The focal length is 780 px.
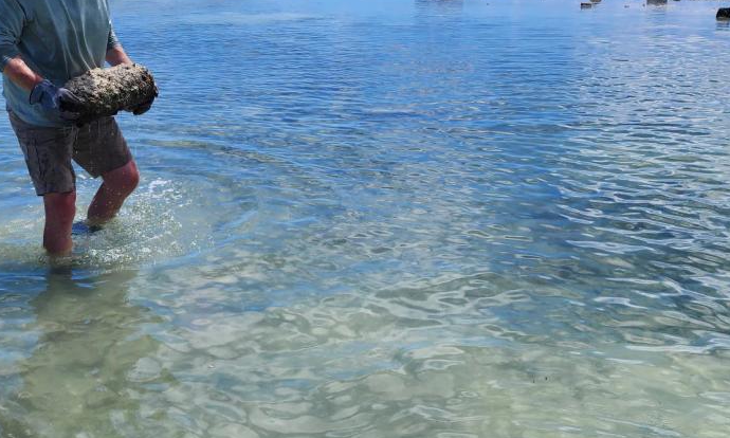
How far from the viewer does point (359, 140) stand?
1141 cm

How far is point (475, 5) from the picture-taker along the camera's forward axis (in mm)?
43986

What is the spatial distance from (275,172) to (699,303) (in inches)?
197

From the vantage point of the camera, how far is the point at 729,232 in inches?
299

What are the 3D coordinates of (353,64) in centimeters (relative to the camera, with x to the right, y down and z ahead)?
(-31, -409, 2037)

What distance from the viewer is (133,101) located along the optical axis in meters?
5.85

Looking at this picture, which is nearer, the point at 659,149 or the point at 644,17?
the point at 659,149

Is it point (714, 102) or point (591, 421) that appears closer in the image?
point (591, 421)

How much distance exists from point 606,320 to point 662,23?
29807mm

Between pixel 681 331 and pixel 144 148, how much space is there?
7.51m

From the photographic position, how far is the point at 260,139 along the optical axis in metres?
11.3

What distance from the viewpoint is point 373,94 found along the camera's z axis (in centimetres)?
1559

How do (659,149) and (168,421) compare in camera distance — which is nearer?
(168,421)

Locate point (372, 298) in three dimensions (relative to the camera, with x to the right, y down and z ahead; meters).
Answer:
(0.05, 0.60, 5.98)

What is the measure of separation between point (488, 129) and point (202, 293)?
724cm

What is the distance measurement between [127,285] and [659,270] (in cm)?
428

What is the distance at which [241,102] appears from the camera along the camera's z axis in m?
14.5

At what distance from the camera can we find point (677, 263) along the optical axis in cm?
682

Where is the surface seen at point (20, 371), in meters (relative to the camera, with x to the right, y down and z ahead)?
(-2.12, 0.94, 4.65)

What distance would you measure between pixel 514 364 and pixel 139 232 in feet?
12.4

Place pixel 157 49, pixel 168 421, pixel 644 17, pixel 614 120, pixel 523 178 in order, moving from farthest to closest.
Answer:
pixel 644 17, pixel 157 49, pixel 614 120, pixel 523 178, pixel 168 421

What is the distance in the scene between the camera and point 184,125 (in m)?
12.3

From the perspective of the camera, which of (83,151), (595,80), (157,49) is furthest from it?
(157,49)
